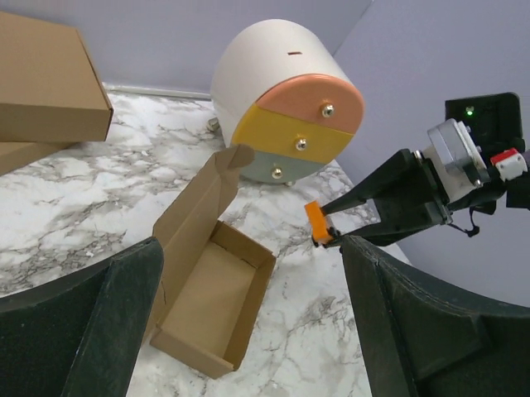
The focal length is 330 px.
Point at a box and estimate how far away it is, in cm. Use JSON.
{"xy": [218, 270], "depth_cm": 48.0}
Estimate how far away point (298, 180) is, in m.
0.728
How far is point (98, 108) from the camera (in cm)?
41.8
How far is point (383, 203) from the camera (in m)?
0.381
